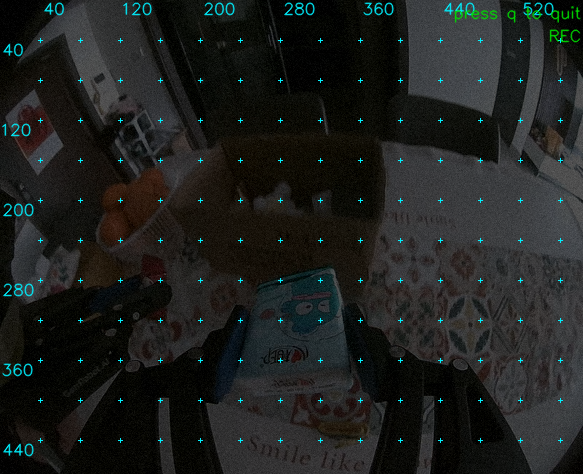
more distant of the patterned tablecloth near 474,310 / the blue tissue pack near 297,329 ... the patterned tablecloth
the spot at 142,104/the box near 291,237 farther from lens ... the spot at 142,104
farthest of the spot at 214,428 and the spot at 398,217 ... the spot at 398,217
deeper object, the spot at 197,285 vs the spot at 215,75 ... the spot at 215,75
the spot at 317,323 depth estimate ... 97 mm
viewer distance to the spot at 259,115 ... 529 mm
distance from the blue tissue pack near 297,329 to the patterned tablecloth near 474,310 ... 301 mm
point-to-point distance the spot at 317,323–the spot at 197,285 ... 305 mm
